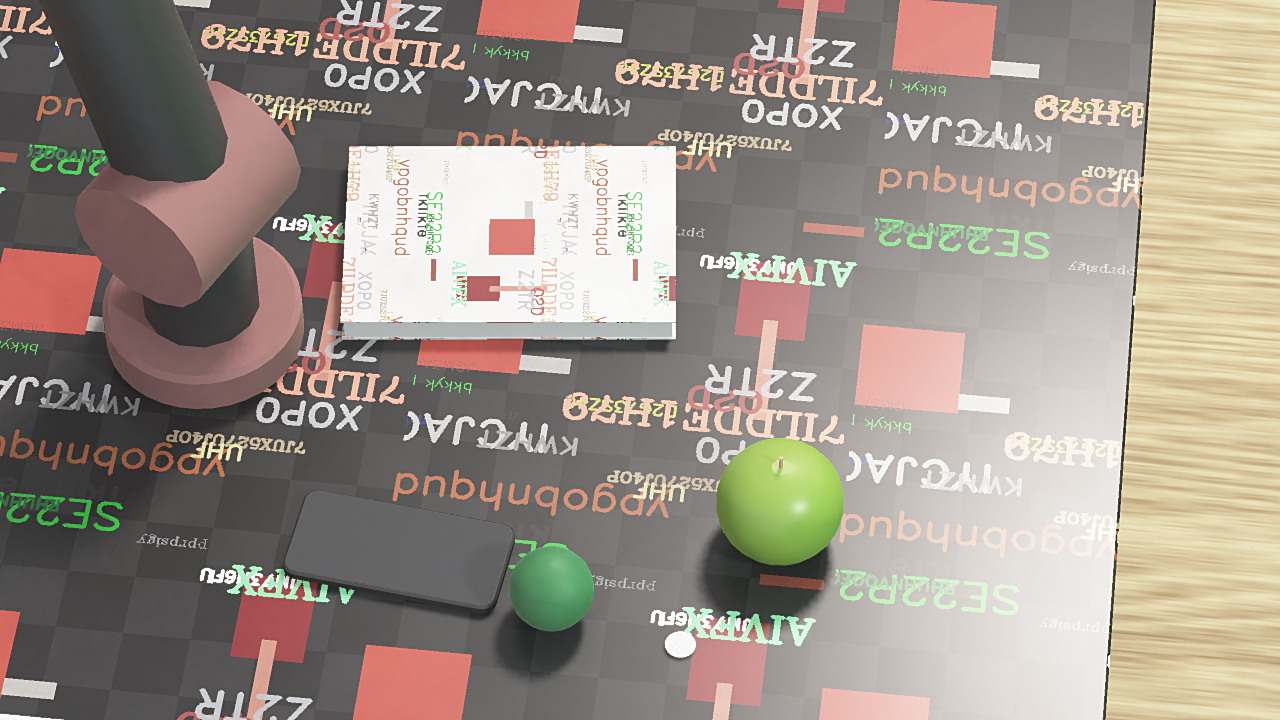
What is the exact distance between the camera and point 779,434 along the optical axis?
10.626 ft

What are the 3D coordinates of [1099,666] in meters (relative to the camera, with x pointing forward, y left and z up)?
(3.127, -0.293, -0.196)

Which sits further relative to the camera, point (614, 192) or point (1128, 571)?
point (1128, 571)

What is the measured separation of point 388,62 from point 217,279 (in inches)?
12.12

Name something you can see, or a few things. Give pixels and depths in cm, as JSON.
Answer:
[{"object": "coin", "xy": [680, 645], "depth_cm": 313.6}, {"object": "book", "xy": [510, 243], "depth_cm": 331.3}]

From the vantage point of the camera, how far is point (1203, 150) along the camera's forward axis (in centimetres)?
417.9

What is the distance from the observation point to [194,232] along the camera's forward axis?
3.114 meters

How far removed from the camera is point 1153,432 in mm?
3999

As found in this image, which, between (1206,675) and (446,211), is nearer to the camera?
(446,211)

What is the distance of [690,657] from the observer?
313.2 centimetres

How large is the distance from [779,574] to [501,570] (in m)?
0.180

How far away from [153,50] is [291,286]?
27.2cm

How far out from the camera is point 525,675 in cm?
312.5

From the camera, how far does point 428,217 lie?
3.327 m

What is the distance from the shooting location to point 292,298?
10.714 feet

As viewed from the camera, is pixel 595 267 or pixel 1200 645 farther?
pixel 1200 645

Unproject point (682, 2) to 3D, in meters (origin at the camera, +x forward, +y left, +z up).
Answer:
(3.469, -0.030, 0.253)

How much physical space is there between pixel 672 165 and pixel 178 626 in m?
0.486
